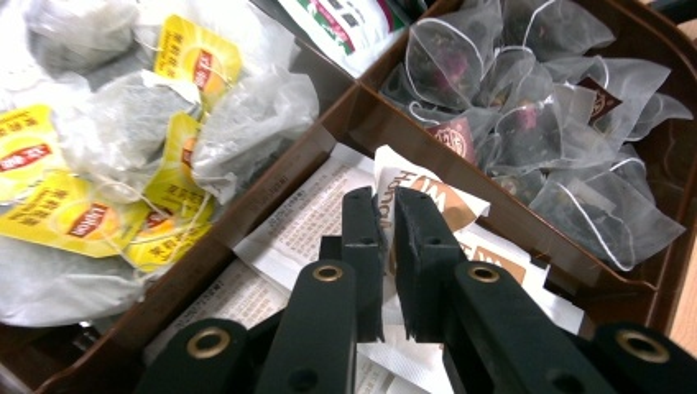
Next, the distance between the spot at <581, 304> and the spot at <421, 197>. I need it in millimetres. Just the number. 101
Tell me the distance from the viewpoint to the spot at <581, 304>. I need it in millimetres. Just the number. 144
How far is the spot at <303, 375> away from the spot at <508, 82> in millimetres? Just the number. 155
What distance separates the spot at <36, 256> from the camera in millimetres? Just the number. 97
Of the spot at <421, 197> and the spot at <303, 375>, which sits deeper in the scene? spot at <421, 197>
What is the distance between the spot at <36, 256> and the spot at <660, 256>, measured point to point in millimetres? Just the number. 198
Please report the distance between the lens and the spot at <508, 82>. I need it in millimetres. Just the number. 159
